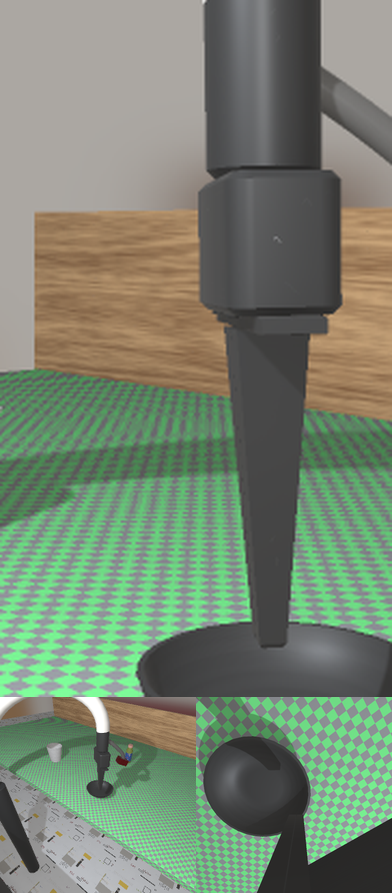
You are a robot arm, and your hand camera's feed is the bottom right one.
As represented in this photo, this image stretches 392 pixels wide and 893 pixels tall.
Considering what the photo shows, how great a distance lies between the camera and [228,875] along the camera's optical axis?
26.4 centimetres

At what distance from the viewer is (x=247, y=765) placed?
0.18 m

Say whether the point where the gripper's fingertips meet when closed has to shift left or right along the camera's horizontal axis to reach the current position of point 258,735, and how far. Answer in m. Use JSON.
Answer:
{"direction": "left", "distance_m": 0.047}

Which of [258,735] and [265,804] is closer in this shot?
[258,735]

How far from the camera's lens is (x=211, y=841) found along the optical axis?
23.6cm

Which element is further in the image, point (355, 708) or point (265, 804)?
point (265, 804)

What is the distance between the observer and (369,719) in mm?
154

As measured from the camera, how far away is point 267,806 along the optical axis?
202 millimetres

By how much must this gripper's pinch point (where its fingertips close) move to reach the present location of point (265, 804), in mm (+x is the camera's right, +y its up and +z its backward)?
(-45, 11, -61)

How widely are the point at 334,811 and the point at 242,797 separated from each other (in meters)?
0.14

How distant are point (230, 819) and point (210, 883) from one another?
0.18 meters

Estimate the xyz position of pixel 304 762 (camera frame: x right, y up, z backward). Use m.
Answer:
(0.015, 0.044, -0.178)

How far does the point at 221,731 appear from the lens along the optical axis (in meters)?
0.17

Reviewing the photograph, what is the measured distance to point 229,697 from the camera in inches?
6.24

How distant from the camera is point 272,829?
0.19 metres

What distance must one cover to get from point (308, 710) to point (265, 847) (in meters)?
0.22

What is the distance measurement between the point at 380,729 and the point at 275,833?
19.4cm

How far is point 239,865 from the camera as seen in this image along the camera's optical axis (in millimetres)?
253

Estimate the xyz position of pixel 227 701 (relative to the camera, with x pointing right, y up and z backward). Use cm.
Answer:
(-7.7, 10.9, -16.0)

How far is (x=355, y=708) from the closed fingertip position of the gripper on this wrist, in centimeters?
14.7

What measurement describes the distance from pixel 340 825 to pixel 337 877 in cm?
48.1

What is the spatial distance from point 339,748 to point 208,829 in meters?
0.24

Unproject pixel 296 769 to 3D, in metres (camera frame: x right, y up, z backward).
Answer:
(0.004, 0.032, -0.163)
